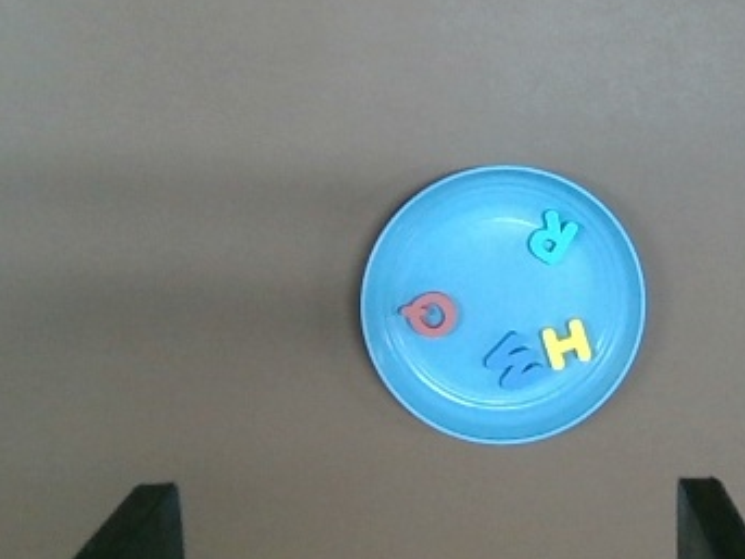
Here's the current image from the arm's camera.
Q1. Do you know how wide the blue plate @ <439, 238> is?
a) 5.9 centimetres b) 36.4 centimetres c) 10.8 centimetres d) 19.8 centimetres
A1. d

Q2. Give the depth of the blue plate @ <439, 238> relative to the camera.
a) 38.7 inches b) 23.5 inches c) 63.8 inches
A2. b

